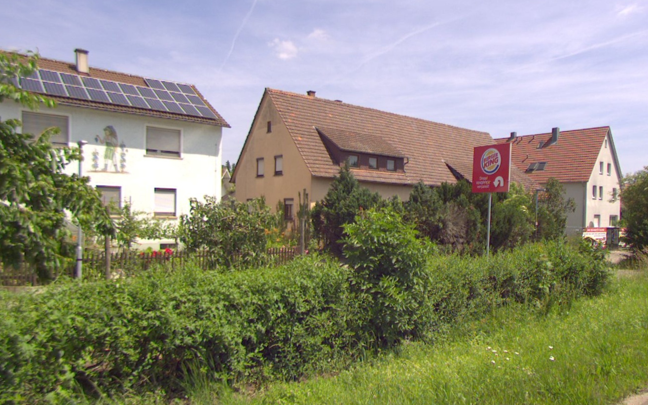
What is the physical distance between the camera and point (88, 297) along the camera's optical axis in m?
4.85

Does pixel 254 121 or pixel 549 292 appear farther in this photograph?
pixel 254 121

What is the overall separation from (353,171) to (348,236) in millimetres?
19883

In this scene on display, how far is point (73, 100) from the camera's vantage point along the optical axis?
21.7 meters

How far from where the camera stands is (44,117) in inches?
847

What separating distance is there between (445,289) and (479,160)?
13.6 feet

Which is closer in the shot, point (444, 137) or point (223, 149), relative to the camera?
point (223, 149)

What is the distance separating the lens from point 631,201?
2573cm

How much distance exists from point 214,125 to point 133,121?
3860 millimetres

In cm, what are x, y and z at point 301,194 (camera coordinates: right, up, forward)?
(-134, 49, 3001)

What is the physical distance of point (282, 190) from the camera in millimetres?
31803

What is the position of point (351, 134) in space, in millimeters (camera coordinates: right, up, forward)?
(1904, 4493, 33733)

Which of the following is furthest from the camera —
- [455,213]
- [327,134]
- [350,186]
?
[327,134]

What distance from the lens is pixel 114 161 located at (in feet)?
75.2

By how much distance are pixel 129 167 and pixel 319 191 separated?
35.1ft

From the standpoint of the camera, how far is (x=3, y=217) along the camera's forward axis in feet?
17.1

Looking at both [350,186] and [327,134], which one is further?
[327,134]

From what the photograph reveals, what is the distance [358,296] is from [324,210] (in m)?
18.9

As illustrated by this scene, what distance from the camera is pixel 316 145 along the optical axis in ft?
102

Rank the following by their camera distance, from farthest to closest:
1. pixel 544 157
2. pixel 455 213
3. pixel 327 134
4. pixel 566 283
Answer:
1. pixel 544 157
2. pixel 327 134
3. pixel 455 213
4. pixel 566 283

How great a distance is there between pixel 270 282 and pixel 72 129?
19527 millimetres

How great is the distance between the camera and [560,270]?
1003cm

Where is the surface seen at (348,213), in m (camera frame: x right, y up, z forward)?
(1.25, -0.55, 24.34)
